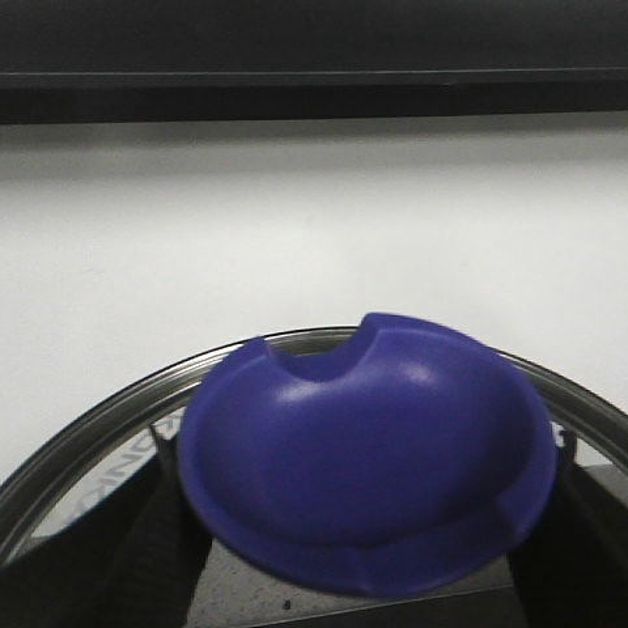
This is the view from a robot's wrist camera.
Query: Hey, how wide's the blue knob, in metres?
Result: Something like 0.056 meters.
